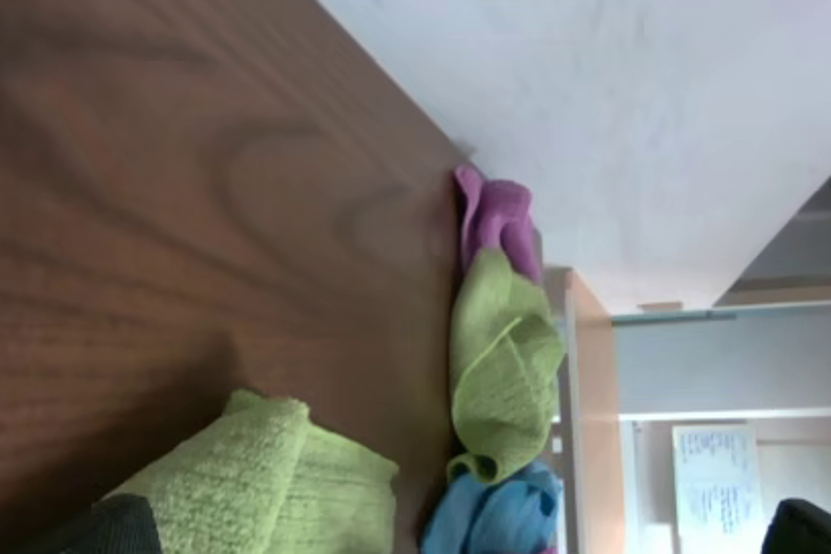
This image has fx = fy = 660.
gripper close to the green cloth seen at <504, 339>: should it move right or left to line up? -> Right
camera frame: the location of the green cloth seen at <504, 339> relative to the blue cloth seen at <492, 526>, as left/right, up/down, forward/back distances? -> Right by 1 centimeter, then up by 14 centimeters, then forward by 1 centimeter
